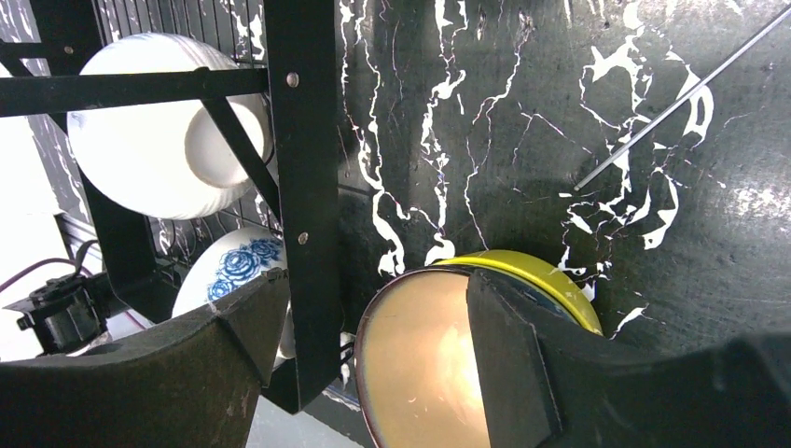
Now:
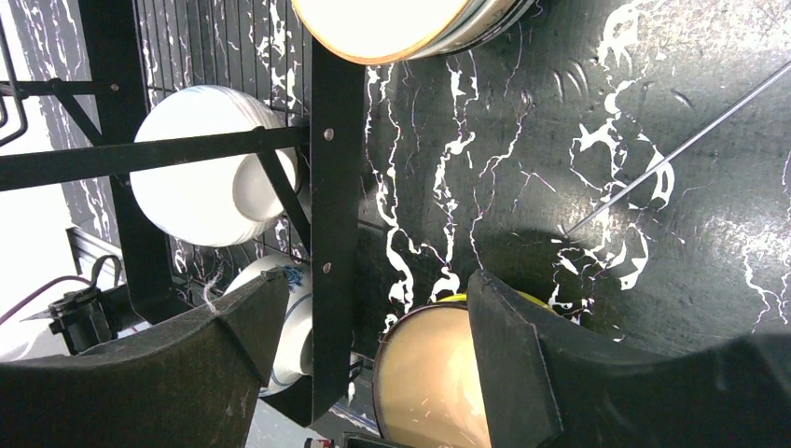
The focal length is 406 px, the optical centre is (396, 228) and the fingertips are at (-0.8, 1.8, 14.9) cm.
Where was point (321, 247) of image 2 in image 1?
[294, 214]
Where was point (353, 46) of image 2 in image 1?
out of view
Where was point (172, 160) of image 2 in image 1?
[80, 102]
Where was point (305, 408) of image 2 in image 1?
[292, 394]
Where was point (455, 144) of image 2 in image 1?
[443, 86]
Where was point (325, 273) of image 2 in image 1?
[300, 244]
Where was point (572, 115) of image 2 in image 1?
[582, 36]
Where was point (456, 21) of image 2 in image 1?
out of view
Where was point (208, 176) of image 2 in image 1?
[157, 139]
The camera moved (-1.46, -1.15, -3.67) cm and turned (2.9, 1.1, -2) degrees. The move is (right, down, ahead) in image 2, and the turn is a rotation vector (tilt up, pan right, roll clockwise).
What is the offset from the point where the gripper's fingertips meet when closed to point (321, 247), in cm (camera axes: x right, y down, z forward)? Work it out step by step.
Match in image 1: (294, 214)
Lens distortion: small
With the camera's turn undone = (294, 214) rotated by (-2.9, -1.1, 2) degrees = (286, 231)
Shift in x = 286 - 321 = -35 px
Pixels from centre = 286 - 396 = -110 px
Depth = (focal length × move right - pixels from centre × move ahead) / shift = (406 × (-1.46) - (-110) × (-3.67)) / (-35) = (-592.76 - 403.7) / (-35) = -996.46 / (-35) = 28.5 cm
Right of the camera = (x - centre x) × depth / focal length = (321 - 396) × 28.5 / 406 = -5.3 cm
Down from the camera = (y - centre y) × depth / focal length = (247 - 228) × 28.5 / 406 = 1.3 cm
From the fingertips = (right, down, depth) - fingertips = (-5.3, 1.3, 28.5) - (-0.8, 1.8, 14.9) = (-4.5, -0.5, 13.6) cm
Would the fingertips close on that exact spot? no
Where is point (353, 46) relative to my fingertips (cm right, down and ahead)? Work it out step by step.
Match in image 1: out of view, so can't triangulate
Depth ≈ 17.0 cm
Right of the camera = (x - centre x) × depth / focal length = (353 - 396) × 17.0 / 406 = -1.8 cm
Down from the camera = (y - centre y) × depth / focal length = (46 - 228) × 17.0 / 406 = -7.6 cm
From the fingertips = (right, down, depth) - fingertips = (-1.8, -7.6, 17.0) - (-0.8, 1.8, 14.9) = (-1.0, -9.4, 2.1) cm
Would the fingertips close on that exact spot? no
